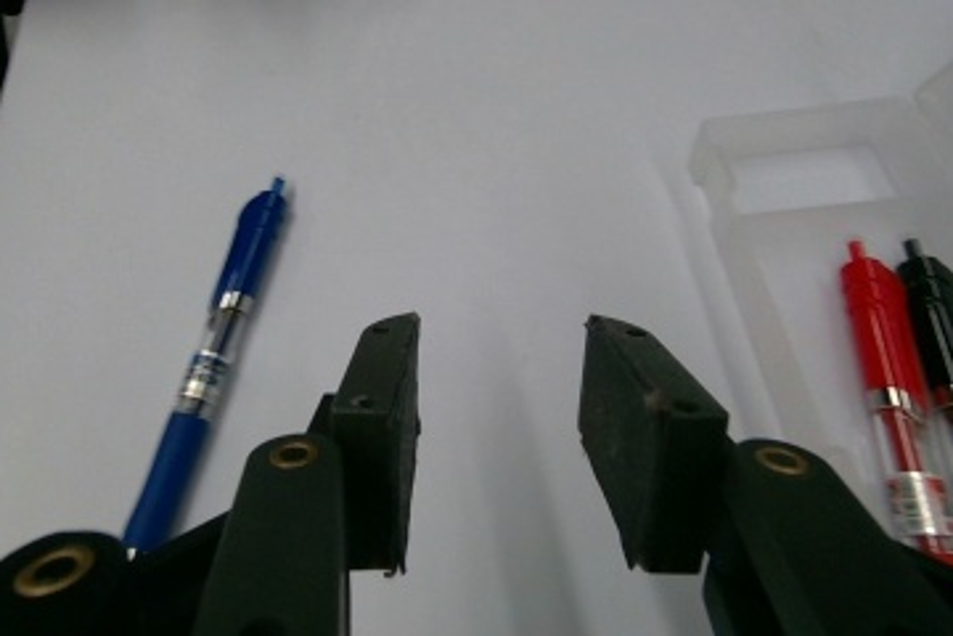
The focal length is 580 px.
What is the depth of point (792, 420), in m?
0.17
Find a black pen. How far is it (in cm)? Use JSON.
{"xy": [938, 308], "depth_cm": 16.9}
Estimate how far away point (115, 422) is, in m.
0.18
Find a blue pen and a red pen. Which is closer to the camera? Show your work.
Blue pen: pixel (263, 213), depth ≈ 20.6 cm
Red pen: pixel (872, 284), depth ≈ 17.3 cm
Depths: 17.3 < 20.6
Closer to the camera: red pen
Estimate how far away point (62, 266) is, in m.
0.21
